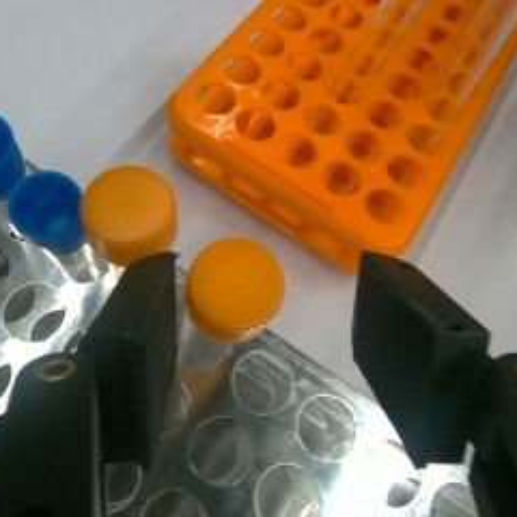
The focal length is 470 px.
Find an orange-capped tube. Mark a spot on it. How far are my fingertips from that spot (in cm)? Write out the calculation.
Where the fingertips would meet: at (264, 289), depth ≈ 11.4 cm
Orange-capped tube: at (130, 199), depth ≈ 10.2 cm
Forward = object depth - fingertip depth = 10.2 - 11.4 = -1.2 cm
Right of the fingertips ≈ -3.0 cm
Down from the fingertips ≈ -2.0 cm
Total distance = sqrt(forward^2 + right^2 + down^2) = sqrt((-1.2)^2 + (-3.0)^2 + (-2.0)^2) = 3.8 cm
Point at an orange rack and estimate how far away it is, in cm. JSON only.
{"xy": [324, 113], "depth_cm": 22.1}
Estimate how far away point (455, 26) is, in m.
0.250
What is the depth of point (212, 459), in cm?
13.4
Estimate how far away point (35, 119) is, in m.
0.255
